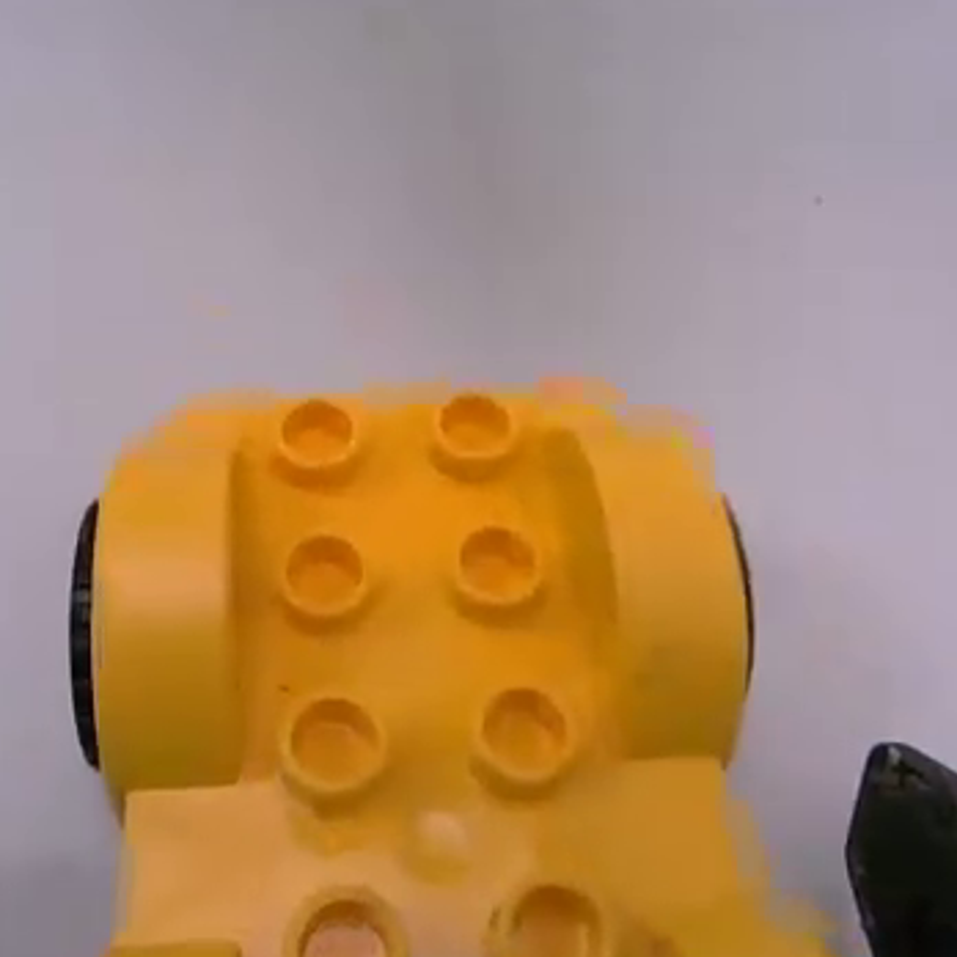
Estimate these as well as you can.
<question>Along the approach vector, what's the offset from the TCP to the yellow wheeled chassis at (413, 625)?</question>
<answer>11 millimeters</answer>
